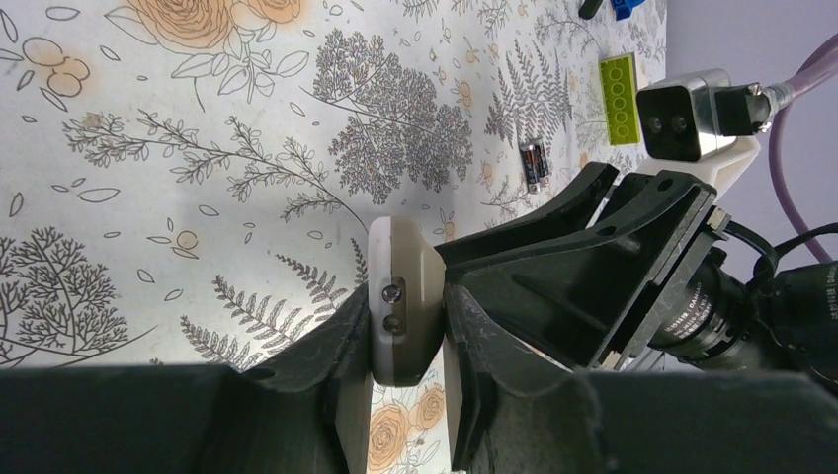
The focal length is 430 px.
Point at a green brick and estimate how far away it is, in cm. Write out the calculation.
Pixel: (618, 81)
Endpoints: (616, 57), (623, 143)
Apparent span = sqrt((623 - 616)**2 + (143 - 57)**2) = 86 px
Actual span ~ 9.5 cm
Depth = focal length * actual span / apparent span = 430 * 9.5 / 86 = 47.5 cm
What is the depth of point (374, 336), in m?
0.114
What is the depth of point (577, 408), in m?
0.038
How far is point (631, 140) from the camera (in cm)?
48.7
